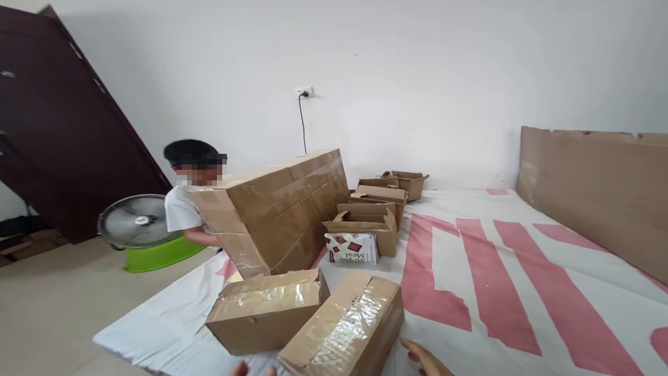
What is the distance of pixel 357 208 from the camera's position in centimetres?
73.5

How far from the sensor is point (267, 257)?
526mm

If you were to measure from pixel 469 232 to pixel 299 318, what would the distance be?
659mm

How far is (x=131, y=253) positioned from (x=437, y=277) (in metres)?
2.59

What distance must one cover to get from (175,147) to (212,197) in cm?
78.4

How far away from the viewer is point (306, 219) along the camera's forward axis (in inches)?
27.00

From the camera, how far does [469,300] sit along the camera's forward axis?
0.46 m

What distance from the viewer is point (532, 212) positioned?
0.79 m

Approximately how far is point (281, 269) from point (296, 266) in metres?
0.08

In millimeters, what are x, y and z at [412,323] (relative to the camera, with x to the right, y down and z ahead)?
(173, 391, 439)

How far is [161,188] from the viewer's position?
2512 mm

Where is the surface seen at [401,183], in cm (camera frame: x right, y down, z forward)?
(35.7, -3.1, 104.8)

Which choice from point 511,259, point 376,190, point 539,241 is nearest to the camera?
point 511,259

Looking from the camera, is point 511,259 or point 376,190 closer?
point 511,259

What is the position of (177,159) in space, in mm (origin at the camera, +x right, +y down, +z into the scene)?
(-751, -184, 1094)

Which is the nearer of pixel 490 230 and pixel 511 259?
pixel 511 259

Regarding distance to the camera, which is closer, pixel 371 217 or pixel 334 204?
pixel 371 217

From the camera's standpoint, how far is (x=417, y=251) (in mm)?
672

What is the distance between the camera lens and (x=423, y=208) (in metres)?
0.98

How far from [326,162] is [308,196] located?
8.28 inches

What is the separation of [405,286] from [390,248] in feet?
0.47

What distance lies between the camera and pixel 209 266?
2.741ft

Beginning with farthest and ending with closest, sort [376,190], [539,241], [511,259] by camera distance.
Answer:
1. [376,190]
2. [539,241]
3. [511,259]
